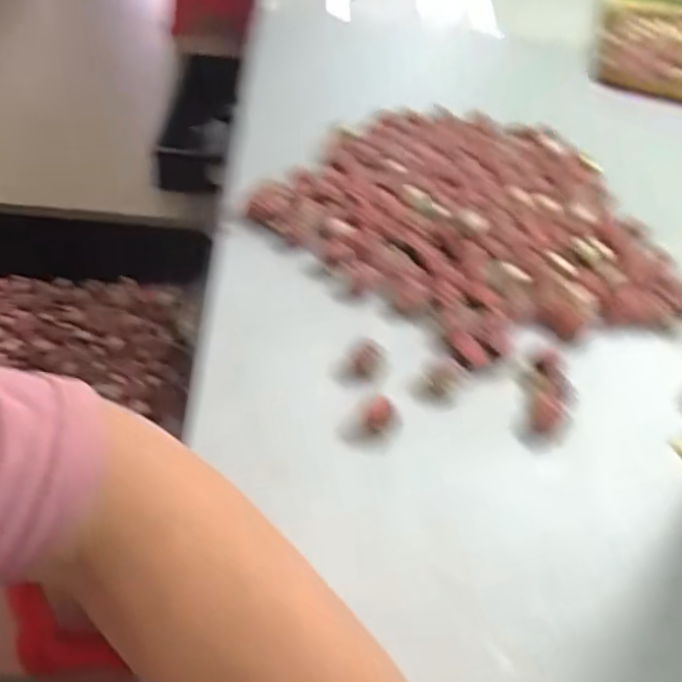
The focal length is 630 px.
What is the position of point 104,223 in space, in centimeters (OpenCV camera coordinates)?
(-28.3, -13.8, 73.9)

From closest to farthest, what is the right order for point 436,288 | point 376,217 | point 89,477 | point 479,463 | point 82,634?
1. point 89,477
2. point 479,463
3. point 436,288
4. point 376,217
5. point 82,634

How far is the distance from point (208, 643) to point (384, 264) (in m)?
0.300

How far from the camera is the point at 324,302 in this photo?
425 mm

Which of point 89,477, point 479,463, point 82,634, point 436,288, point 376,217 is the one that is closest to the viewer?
point 89,477

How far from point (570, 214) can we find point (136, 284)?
0.489m

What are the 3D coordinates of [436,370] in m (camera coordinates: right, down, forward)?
(0.054, 0.019, 0.387)

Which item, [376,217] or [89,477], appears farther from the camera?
[376,217]

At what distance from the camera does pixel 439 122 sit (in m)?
0.579

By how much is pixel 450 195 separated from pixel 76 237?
475 millimetres

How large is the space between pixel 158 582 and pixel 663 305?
38.9 cm

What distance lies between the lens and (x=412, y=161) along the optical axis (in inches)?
20.90

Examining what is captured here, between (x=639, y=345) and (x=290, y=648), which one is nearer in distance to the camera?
(x=290, y=648)

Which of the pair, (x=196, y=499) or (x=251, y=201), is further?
(x=251, y=201)

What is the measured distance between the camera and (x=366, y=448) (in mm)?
348

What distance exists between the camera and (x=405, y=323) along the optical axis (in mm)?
422

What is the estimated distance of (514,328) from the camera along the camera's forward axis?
42.5cm

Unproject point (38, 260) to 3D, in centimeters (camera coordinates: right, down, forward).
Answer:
(-38.7, -10.2, 77.7)

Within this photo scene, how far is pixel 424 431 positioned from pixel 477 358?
68 mm

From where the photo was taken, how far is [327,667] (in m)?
0.191

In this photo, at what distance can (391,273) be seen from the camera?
43.7 centimetres

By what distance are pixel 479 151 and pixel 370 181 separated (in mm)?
106

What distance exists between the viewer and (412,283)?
1.414 ft
